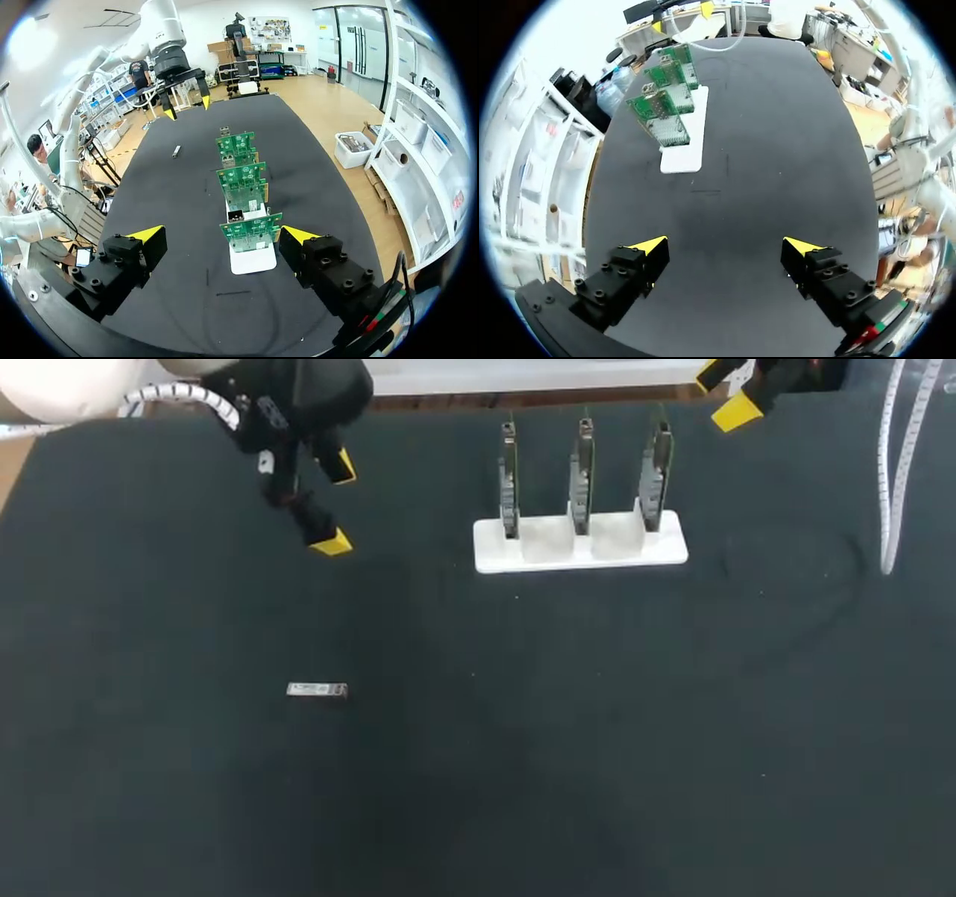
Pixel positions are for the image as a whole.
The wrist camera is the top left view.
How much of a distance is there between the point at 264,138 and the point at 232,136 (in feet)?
0.825

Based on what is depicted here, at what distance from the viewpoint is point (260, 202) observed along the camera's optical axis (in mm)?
267

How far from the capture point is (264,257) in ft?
0.781

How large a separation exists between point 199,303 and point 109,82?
4.686 metres

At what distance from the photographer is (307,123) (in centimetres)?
178.7

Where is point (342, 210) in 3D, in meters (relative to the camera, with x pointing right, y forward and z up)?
(0.235, 0.261, -0.077)

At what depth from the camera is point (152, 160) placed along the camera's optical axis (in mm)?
512

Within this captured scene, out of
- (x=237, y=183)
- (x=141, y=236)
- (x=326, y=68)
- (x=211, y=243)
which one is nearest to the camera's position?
(x=141, y=236)

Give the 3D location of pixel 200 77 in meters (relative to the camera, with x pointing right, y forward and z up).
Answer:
(-0.071, 0.331, 0.238)

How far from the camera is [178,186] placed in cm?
40.3

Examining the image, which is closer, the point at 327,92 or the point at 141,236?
the point at 141,236

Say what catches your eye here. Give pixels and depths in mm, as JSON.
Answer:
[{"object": "boards", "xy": [250, 230], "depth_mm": 169}, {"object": "module", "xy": [176, 152], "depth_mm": 496}]

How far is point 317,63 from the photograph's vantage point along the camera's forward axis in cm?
332.0

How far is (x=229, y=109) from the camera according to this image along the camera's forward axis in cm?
65.9

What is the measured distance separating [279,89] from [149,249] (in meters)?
3.324

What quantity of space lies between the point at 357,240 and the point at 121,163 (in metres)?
2.536

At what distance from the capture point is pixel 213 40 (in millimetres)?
2553

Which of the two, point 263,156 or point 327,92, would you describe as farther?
point 327,92
